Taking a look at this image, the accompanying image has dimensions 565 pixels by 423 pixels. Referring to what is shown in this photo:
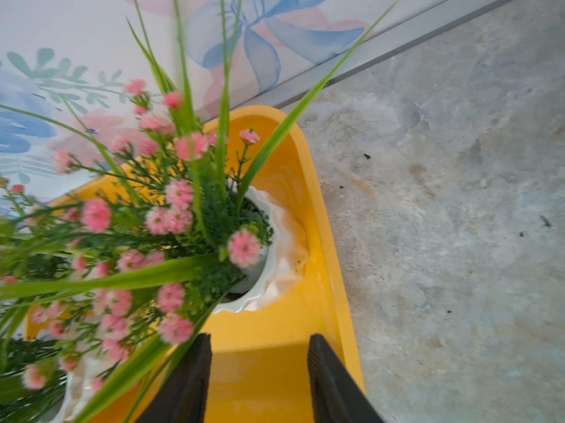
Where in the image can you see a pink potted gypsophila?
(284, 257)

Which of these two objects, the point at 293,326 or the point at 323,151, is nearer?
the point at 293,326

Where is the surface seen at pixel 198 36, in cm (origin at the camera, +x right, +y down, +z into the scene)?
(-6.8, -13.0, 18.5)

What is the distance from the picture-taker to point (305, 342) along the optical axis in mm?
194

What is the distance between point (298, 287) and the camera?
20.3cm

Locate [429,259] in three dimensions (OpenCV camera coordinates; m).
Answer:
(0.105, 0.032, 0.182)

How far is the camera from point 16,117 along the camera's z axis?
8.17 inches

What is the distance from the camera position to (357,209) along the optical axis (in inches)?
8.06

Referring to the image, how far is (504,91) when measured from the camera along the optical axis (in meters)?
0.185

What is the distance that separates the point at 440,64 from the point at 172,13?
0.692 ft

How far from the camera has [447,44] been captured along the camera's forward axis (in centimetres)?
20.5

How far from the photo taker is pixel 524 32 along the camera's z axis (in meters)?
0.188

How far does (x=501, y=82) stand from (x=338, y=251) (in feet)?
0.537

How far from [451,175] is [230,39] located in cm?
19.9

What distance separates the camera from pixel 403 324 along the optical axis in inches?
7.11

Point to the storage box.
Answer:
[332, 292]

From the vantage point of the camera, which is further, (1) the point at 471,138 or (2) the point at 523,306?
(1) the point at 471,138

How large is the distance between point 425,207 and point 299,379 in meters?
0.158

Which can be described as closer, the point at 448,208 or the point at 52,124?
the point at 448,208
